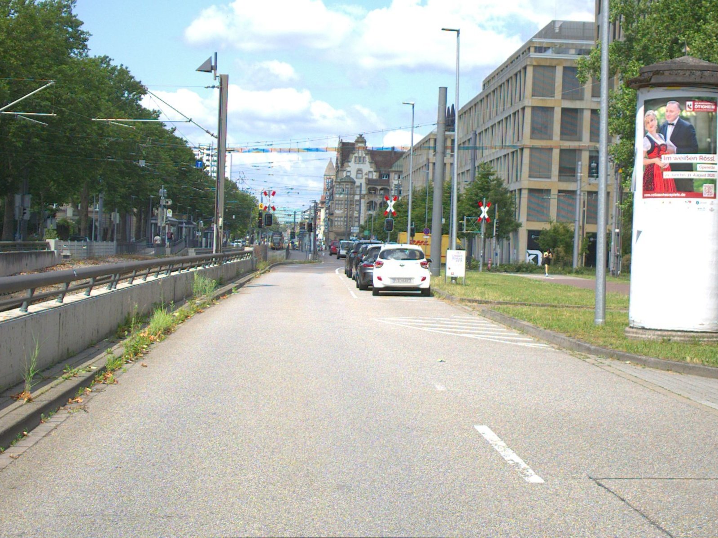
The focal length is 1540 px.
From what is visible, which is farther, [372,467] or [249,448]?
[249,448]

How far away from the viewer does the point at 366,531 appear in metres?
8.58

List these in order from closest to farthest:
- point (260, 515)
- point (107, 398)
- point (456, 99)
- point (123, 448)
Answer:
point (260, 515) < point (123, 448) < point (107, 398) < point (456, 99)

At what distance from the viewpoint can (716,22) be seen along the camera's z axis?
60106 mm

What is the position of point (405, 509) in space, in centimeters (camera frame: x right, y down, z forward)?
(28, 143, 919)

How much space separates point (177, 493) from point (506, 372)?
400 inches

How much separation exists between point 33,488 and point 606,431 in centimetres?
544

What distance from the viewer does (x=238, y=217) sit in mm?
49696

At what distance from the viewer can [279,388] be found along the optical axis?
16559mm

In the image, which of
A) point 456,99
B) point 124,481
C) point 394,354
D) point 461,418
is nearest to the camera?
point 124,481

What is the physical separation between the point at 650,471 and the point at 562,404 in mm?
4551

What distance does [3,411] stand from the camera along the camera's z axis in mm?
12634

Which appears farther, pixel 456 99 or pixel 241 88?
pixel 456 99

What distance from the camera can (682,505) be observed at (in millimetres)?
9509

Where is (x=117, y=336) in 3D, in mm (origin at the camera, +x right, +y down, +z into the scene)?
(-3291, 921, 20932)

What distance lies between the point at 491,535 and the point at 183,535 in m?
1.69

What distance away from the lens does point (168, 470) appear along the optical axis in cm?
1059

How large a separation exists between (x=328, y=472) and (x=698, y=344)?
41.4ft

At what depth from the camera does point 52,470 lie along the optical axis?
1048 centimetres

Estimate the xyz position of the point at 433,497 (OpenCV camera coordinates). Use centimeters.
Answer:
(47, 143, 972)

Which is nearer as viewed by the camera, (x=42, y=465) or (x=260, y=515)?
(x=260, y=515)

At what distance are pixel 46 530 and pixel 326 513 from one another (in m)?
1.64

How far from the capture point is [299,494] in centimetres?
968
